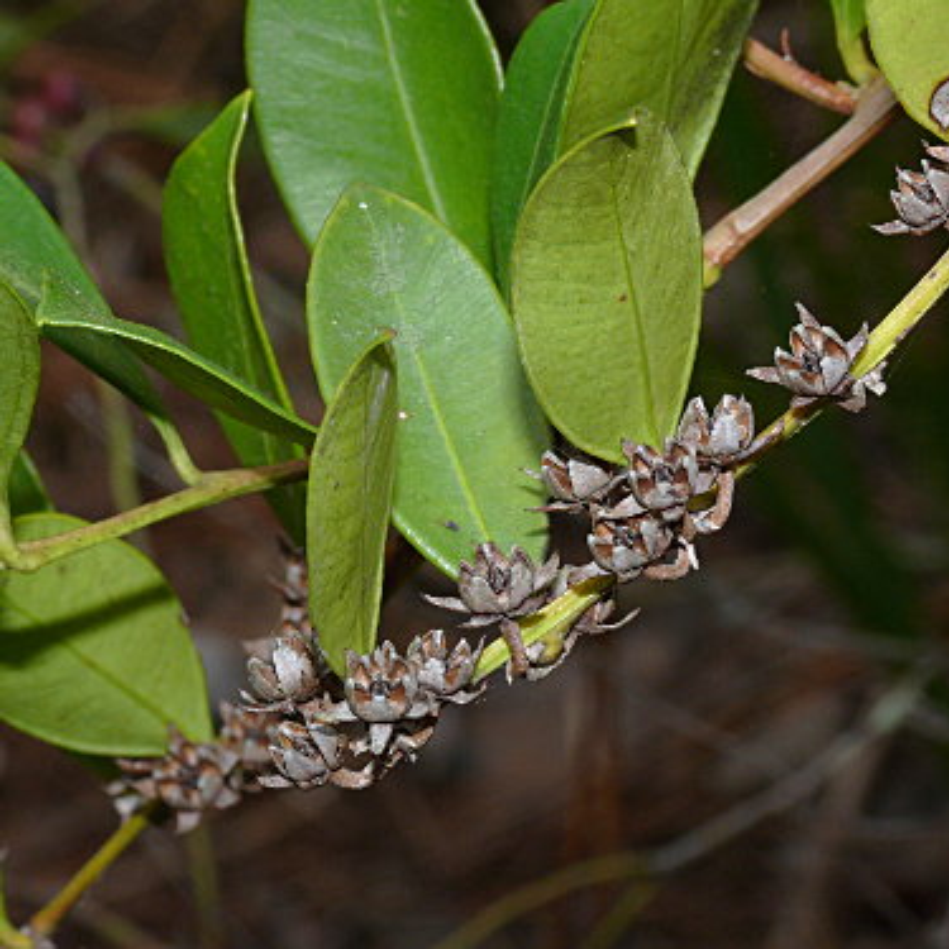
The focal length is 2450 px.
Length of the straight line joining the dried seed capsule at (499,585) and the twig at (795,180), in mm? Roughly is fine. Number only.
48
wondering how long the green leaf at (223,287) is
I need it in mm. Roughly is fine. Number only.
35
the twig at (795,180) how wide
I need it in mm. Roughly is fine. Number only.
3
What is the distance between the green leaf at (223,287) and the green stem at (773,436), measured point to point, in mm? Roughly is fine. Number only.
53
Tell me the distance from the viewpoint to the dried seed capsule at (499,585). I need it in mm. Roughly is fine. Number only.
189
